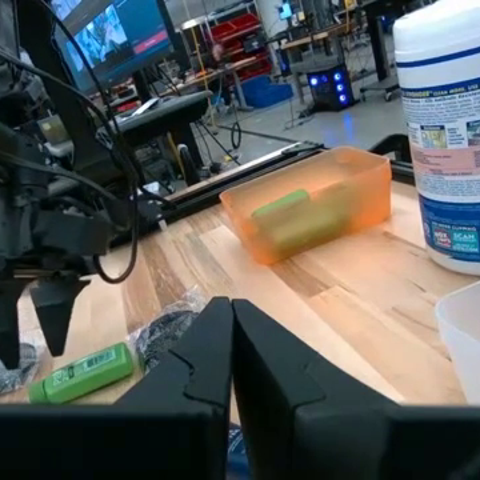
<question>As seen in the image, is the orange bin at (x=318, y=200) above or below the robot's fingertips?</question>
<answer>above</answer>
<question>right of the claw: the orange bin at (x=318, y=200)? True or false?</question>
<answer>true</answer>
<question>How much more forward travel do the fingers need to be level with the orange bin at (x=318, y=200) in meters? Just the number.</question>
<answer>0.365</answer>
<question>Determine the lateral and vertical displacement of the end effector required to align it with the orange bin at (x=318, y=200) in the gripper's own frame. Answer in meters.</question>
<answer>right 0.129; down 0.068</answer>
